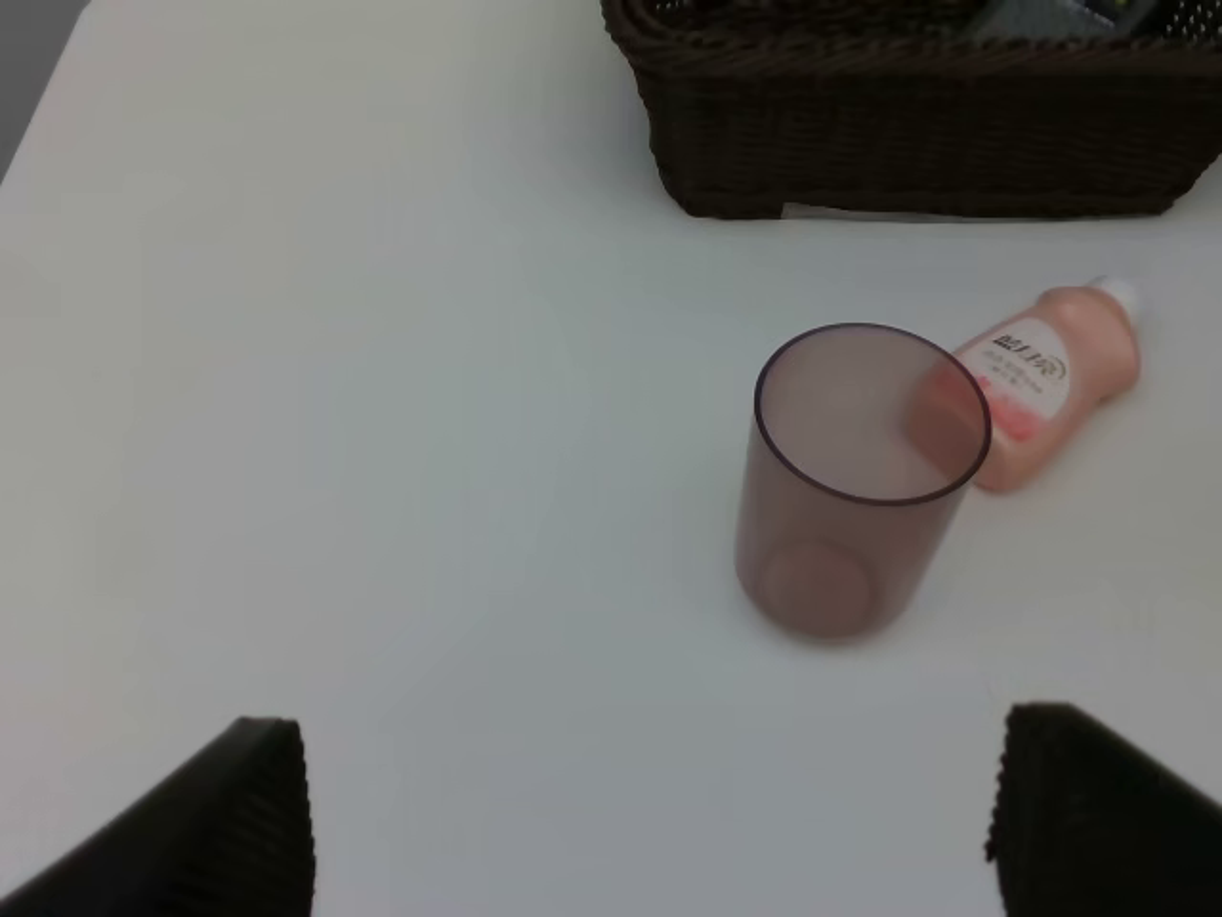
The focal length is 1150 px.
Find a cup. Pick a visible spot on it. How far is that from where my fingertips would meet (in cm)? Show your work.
Where the fingertips would meet: at (653, 747), depth ≈ 12.4 cm
Cup: at (863, 478), depth ≈ 38.3 cm
Forward = object depth - fingertip depth = 38.3 - 12.4 = 25.9 cm
Right of the fingertips ≈ 7.7 cm
Down from the fingertips ≈ -2.6 cm
Total distance = √(forward² + right² + down²) = √(25.9² + 7.7² + (-2.6)²) = 27.1 cm
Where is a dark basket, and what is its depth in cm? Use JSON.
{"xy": [919, 113], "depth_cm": 46.9}
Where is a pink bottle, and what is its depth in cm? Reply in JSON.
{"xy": [1043, 381], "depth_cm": 42.2}
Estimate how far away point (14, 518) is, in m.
0.417
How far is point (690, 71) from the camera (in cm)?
44.6
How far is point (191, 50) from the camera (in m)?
0.597
